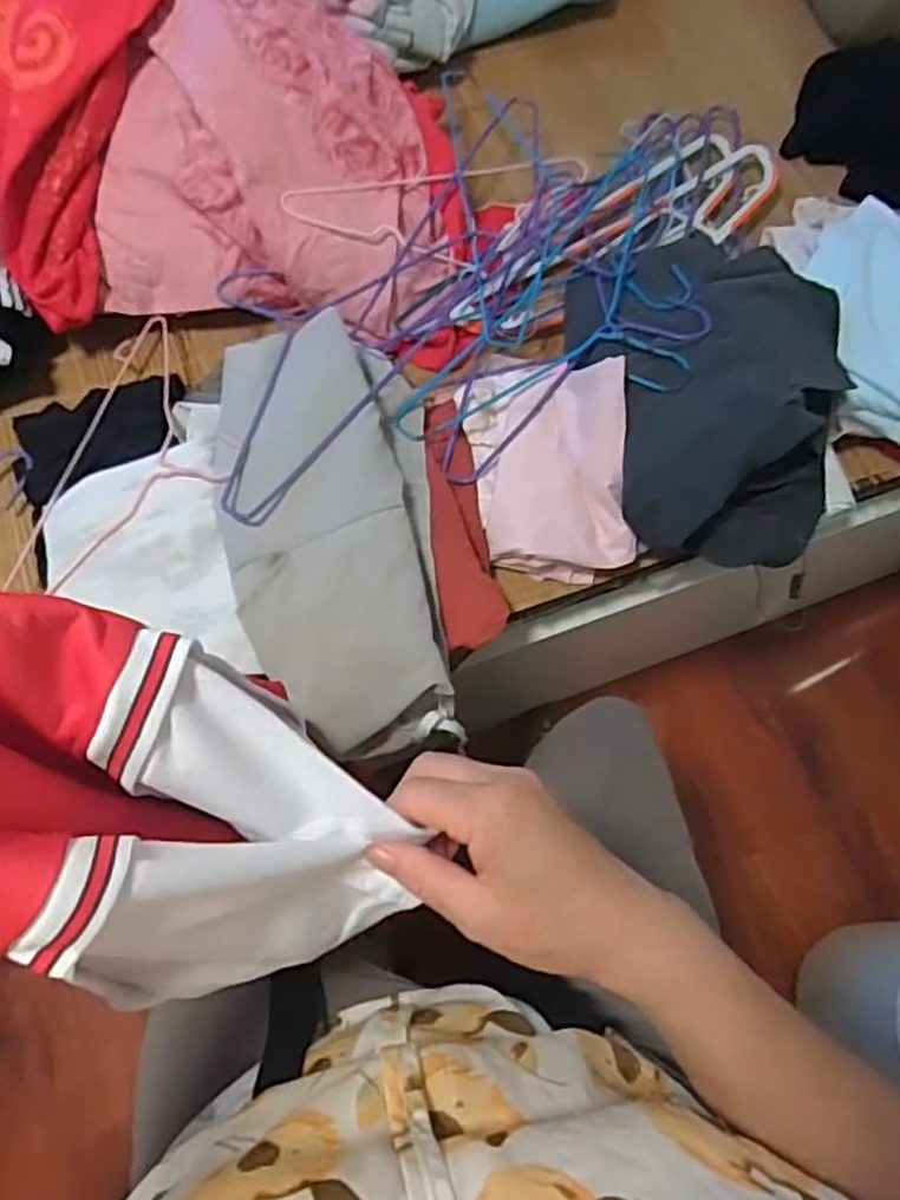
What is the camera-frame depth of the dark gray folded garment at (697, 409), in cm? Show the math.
Edge pixels: (705, 239), (705, 560)
Real size across the line of sight ≈ 28.5 cm
Size in the image = 560 − 239 = 321 px
Focal length ≈ 810 px
Depth = focal length × real size ÷ size in the image = 810 × 28.5 ÷ 321 = 71.9 cm
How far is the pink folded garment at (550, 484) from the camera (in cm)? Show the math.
Edge pixels: (559, 368), (560, 582)
Real size across the line of sight ≈ 19.5 cm
Size in the image = √((560 − 559)² + (582 − 368)²) = 214 px
Depth = focal length × real size ÷ size in the image = 810 × 19.5 ÷ 214 = 73.8 cm
